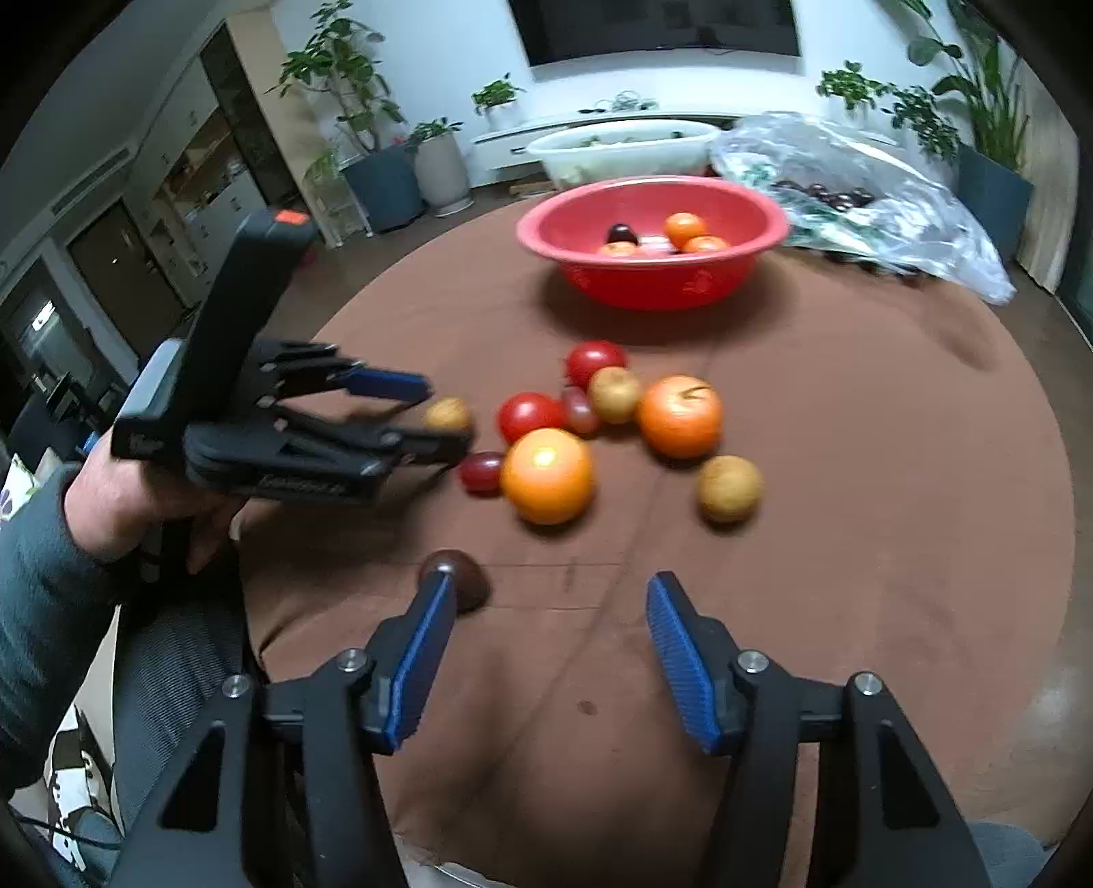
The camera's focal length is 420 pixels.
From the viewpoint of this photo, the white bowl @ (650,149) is 12.0 inches away.
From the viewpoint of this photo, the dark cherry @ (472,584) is 6.3 inches away.
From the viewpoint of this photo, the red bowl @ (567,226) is 11.8 inches away.
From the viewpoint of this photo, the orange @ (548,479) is 6.3 inches away.
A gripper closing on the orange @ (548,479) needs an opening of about 1.5 inches.
